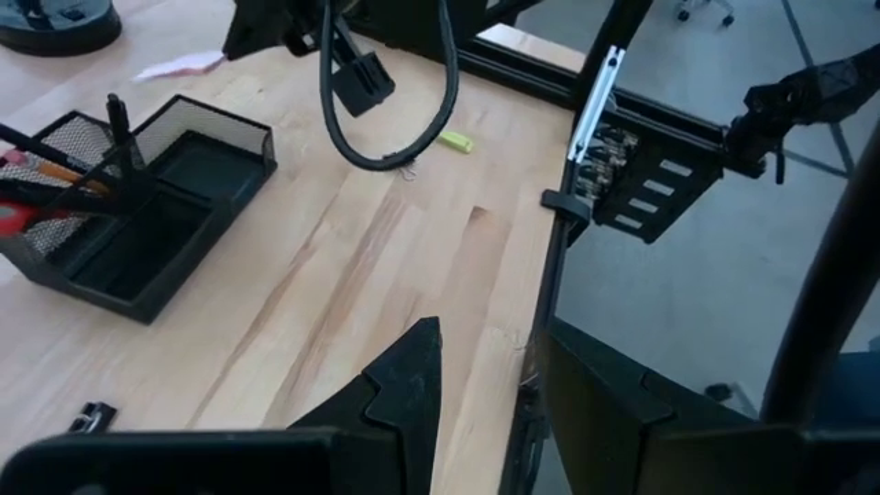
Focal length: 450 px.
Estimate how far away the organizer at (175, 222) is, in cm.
40.3
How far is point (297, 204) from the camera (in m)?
0.455
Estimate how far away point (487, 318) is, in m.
0.421
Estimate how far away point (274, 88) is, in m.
0.552
